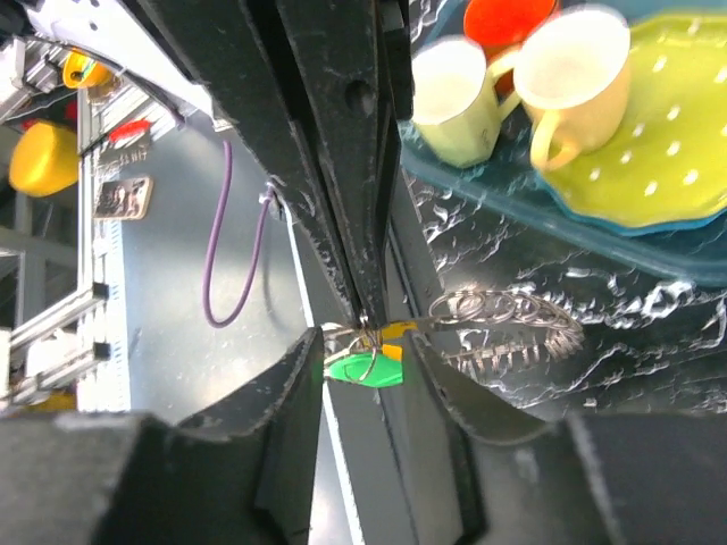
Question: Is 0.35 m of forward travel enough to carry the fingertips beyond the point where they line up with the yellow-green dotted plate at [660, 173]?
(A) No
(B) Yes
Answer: B

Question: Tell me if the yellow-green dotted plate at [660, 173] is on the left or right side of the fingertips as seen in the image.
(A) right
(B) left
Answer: A

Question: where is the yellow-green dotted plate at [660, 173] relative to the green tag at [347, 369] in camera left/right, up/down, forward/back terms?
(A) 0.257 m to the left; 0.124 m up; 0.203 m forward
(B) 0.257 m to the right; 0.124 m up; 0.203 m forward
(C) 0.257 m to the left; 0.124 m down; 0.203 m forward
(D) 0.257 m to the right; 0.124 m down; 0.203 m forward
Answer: B

